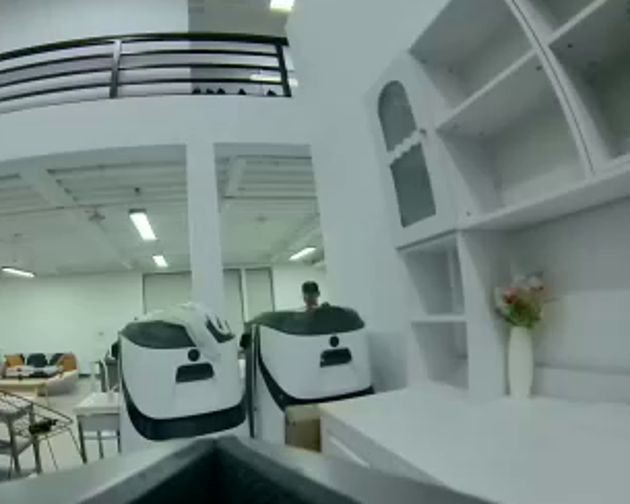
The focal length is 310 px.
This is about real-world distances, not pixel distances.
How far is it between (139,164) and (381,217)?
7.518ft

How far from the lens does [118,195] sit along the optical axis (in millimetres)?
3082

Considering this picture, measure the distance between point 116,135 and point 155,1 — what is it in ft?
7.123

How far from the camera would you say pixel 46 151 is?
169.6 centimetres

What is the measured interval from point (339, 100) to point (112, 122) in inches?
64.32

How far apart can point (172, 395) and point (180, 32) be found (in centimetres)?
350.0

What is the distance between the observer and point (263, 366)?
1460mm

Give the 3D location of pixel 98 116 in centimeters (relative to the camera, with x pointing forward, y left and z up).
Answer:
(188.3, 155.1, 108.9)

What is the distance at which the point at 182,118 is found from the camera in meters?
2.134

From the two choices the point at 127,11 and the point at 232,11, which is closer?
the point at 127,11

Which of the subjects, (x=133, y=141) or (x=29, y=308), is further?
(x=29, y=308)

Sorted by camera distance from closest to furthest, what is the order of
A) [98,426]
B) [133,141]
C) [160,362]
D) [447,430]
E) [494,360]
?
[447,430] → [494,360] → [160,362] → [98,426] → [133,141]

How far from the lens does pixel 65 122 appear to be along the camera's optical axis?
1777 mm

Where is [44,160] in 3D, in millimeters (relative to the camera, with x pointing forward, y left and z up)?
(1751, 1988, 784)

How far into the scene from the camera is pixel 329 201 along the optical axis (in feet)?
7.359

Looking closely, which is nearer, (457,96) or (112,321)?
(457,96)

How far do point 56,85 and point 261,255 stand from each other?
4384mm

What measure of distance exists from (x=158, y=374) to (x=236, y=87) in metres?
2.567

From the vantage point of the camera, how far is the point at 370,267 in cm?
178.7

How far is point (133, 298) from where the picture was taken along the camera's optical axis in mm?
5607

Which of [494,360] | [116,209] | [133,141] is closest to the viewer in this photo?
[494,360]

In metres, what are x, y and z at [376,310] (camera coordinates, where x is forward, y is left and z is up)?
(1.722, -0.341, -0.312)

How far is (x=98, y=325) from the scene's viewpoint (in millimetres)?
5207
